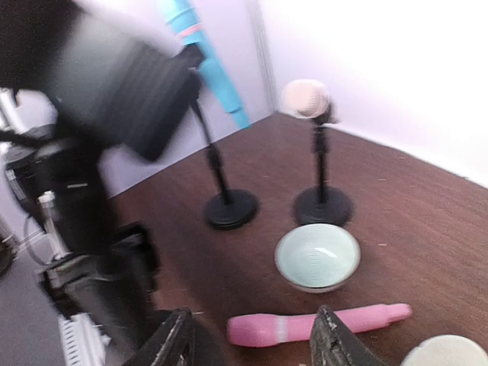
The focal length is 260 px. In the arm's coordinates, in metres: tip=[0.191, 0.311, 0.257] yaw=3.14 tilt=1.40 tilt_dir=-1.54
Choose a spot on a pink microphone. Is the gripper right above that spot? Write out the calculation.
Pink microphone: pixel (299, 327)
Going straight down, the gripper lands: below the image
Gap right in the image ≈ 0.019 m
Gap up in the image ≈ 0.083 m
Image right, in the arm's axes = (cos(yaw), sin(yaw)) = (cos(3.14), sin(3.14)) = (-1.000, 0.002)
Image up, in the arm's axes = (-sin(yaw), cos(yaw)) = (-0.002, -1.000)
Move = gap right * image right + gap up * image up = 0.019 * (-1.000, 0.002) + 0.083 * (-0.002, -1.000) = (-0.019, -0.083) m
New position = tip + move = (0.191, 0.311) + (-0.019, -0.083) = (0.172, 0.228) m
Distance to move = sqrt((-0.019)^2 + (-0.083)^2) = 0.085 m
Lined up (within 0.02 m)? 0.085 >= 0.02, so no
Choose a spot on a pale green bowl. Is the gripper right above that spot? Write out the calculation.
Pale green bowl: pixel (317, 257)
Going straight down, the gripper lands: below the image
Gap right in the image ≈ 0.060 m
Gap up in the image ≈ 0.194 m
Image right, in the arm's axes = (cos(yaw), sin(yaw)) = (cos(3.14), sin(3.14)) = (-1.000, 0.002)
Image up, in the arm's axes = (-sin(yaw), cos(yaw)) = (-0.002, -1.000)
Move = gap right * image right + gap up * image up = 0.060 * (-1.000, 0.002) + 0.194 * (-0.002, -1.000) = (-0.060, -0.194) m
New position = tip + move = (0.191, 0.311) + (-0.060, -0.194) = (0.131, 0.117) m
Distance to move = sqrt((-0.060)^2 + (-0.194)^2) = 0.203 m
Lined up (within 0.02 m)? 0.203 >= 0.02, so no
